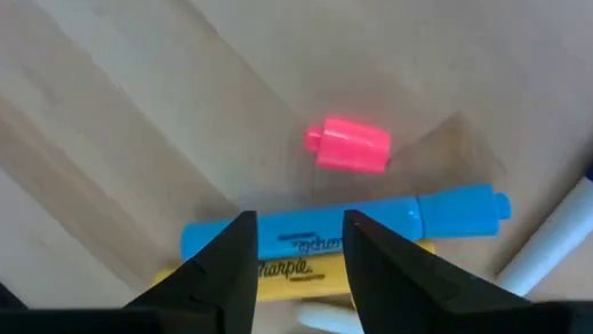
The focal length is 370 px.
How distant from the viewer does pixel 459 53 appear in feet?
0.412

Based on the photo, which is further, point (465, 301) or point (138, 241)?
point (138, 241)

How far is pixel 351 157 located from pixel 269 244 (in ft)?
0.146

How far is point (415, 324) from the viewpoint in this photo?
6.8 cm

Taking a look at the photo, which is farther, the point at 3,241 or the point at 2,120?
the point at 3,241

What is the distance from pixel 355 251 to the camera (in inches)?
3.75

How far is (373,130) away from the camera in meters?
0.137

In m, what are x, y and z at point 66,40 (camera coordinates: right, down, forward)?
(-0.094, -0.051, 0.145)

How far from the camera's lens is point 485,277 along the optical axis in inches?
5.91

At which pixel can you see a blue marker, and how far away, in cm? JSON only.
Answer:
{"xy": [314, 224], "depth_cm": 13.8}

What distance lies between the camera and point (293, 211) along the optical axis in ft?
0.504

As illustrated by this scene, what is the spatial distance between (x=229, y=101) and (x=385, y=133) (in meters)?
0.060

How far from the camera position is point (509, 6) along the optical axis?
0.392ft

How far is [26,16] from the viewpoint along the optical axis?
5.69 inches

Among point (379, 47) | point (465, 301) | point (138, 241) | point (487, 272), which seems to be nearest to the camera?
point (465, 301)

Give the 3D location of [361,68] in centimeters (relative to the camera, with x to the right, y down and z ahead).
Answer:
(2.2, -3.4, 13.2)

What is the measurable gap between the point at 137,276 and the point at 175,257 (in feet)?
0.083
